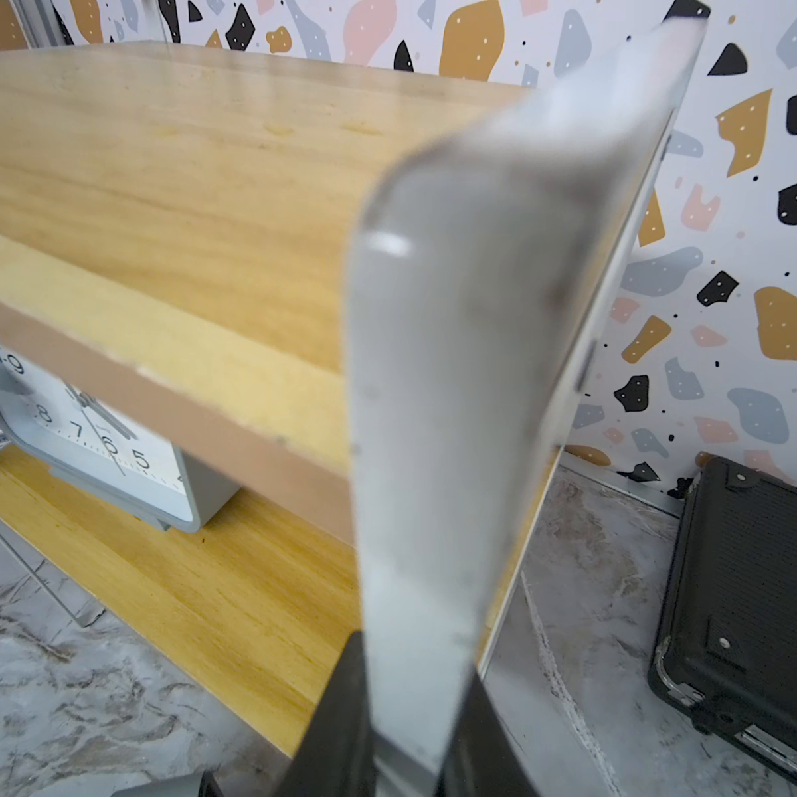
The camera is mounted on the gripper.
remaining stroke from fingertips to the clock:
0.13 m.
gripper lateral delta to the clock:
0.15 m to the left.
